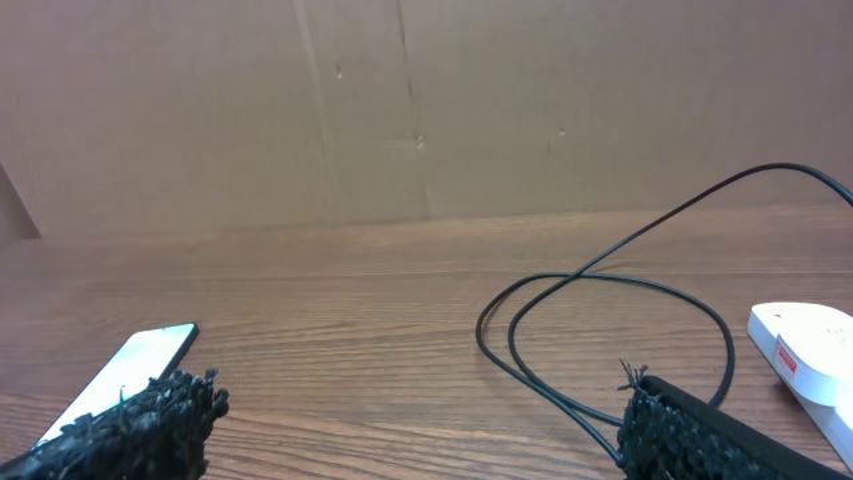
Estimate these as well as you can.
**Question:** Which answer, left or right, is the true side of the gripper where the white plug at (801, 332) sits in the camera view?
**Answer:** Right

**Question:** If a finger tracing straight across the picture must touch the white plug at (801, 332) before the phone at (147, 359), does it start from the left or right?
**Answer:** Right

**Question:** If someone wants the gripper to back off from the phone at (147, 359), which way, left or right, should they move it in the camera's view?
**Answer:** Right

